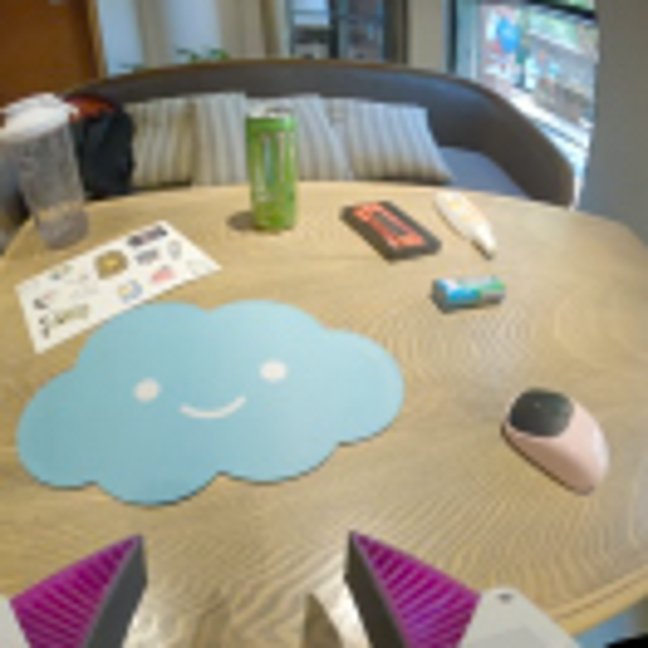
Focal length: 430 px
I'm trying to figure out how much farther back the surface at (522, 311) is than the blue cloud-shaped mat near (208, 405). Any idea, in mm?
124
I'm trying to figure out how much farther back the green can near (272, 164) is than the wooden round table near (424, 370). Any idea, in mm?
103
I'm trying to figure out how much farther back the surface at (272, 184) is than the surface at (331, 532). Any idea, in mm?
233
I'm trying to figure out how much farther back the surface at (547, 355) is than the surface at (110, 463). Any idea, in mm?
124
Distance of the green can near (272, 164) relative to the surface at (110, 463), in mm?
361
